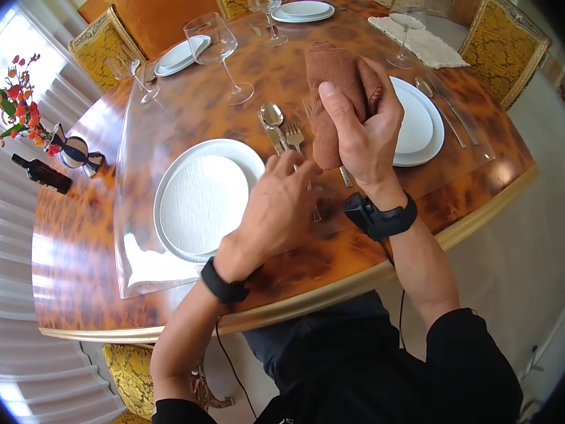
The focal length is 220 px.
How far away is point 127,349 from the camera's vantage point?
611 mm

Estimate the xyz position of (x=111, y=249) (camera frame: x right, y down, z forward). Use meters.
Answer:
(-0.413, 0.092, 0.398)

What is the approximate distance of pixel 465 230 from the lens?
0.291 metres

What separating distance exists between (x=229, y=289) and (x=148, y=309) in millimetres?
261

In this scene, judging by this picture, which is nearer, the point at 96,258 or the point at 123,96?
the point at 96,258

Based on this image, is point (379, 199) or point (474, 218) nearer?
point (379, 199)

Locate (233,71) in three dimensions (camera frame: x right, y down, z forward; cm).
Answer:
(-12.7, -37.8, 48.3)

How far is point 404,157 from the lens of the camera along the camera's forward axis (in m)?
0.307

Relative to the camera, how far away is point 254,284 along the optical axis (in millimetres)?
324

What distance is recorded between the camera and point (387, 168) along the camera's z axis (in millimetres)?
195

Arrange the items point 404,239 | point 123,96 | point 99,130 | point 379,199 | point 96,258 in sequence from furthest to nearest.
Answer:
point 99,130
point 123,96
point 96,258
point 404,239
point 379,199

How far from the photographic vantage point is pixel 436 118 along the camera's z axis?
0.316 meters

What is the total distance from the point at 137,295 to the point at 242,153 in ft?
1.187

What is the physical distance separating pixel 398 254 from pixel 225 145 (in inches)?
13.57

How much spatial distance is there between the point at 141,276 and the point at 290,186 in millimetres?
352

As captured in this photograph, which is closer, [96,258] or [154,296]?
[154,296]

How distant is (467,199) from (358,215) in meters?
0.256

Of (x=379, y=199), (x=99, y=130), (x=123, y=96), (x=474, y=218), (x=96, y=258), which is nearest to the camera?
(x=379, y=199)

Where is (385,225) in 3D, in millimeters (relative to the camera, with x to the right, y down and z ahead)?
(120, 15, 232)

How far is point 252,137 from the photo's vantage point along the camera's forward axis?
403 mm

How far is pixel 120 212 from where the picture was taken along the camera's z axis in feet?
1.365

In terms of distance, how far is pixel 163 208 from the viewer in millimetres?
358

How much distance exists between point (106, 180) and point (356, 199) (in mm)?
630
